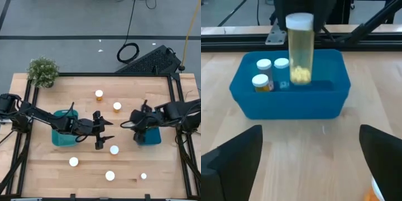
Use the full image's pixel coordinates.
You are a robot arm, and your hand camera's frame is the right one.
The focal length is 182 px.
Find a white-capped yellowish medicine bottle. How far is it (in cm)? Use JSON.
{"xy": [301, 50], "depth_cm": 16.0}
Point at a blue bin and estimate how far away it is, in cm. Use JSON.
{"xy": [290, 101], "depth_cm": 27.8}
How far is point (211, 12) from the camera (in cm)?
338.8
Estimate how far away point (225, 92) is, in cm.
37.3
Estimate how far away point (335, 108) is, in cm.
28.7
